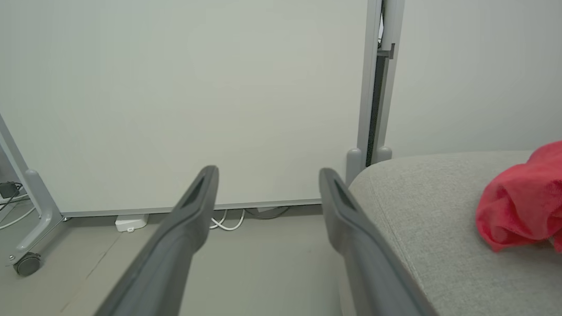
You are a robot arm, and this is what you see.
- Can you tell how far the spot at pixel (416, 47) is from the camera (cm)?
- 59.1 cm.
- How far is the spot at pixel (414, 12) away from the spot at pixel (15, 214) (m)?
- 1.487 m.
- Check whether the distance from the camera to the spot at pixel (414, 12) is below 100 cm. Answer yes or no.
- Yes.
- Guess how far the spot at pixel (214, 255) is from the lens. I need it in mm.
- 709 mm.
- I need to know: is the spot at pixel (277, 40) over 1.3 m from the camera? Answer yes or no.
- No.
